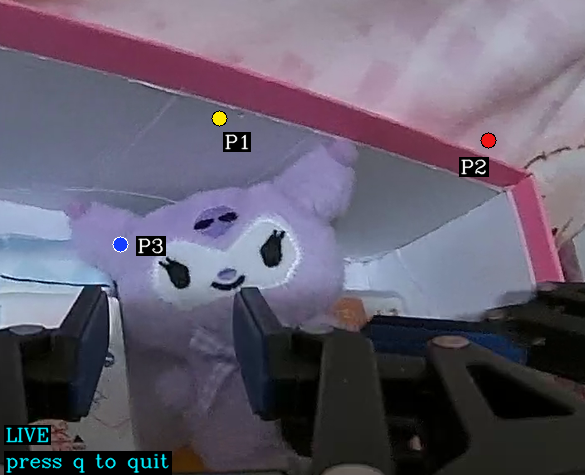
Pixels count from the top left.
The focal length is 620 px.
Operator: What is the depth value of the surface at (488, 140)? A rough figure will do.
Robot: ~28 centimetres.
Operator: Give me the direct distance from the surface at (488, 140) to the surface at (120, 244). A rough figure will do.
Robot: ~17 centimetres.
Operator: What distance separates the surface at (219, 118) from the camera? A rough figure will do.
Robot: ~19 centimetres.
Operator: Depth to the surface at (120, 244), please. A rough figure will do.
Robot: ~22 centimetres.
